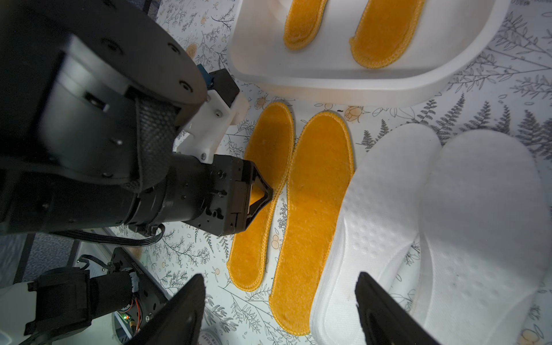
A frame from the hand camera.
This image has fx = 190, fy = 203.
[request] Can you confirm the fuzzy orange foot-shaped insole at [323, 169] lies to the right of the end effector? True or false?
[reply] true
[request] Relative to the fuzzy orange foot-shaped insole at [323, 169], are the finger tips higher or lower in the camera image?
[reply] lower
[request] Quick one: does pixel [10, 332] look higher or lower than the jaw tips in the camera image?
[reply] lower
